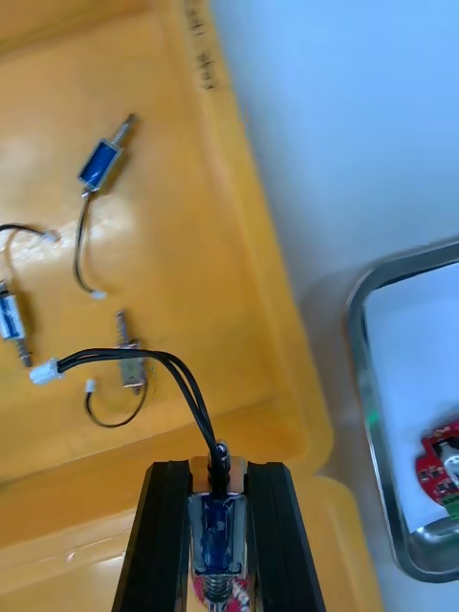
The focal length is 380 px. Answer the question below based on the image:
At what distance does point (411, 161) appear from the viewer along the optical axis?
24.9cm

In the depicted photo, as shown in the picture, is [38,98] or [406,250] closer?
[38,98]

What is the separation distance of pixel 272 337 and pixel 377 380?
0.12m

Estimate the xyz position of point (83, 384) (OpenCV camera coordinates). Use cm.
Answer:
(-9.9, 6.4, 27.0)

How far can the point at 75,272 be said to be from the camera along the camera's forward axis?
253 mm

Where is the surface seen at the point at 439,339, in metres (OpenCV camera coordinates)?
(0.160, 0.032, 0.273)

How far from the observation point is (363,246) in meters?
0.26

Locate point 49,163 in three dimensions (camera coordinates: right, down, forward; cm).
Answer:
(-10.9, -8.5, 23.8)

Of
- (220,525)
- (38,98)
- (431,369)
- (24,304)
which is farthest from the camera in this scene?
(431,369)

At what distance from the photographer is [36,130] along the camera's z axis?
0.769ft

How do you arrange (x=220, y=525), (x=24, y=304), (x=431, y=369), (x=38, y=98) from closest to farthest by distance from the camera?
(x=220, y=525) < (x=38, y=98) < (x=24, y=304) < (x=431, y=369)

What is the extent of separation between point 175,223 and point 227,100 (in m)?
0.09

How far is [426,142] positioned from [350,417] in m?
0.20

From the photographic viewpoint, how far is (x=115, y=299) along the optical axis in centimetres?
25.8

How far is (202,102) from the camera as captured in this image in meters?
0.17

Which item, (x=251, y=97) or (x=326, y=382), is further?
(x=326, y=382)

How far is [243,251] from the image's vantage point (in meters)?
0.20

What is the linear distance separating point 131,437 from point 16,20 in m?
0.27

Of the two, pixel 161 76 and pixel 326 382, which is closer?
pixel 161 76

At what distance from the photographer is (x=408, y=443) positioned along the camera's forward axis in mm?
289

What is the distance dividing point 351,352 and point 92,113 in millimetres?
224

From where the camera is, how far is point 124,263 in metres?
0.25

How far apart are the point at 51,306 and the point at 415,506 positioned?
1.061 feet
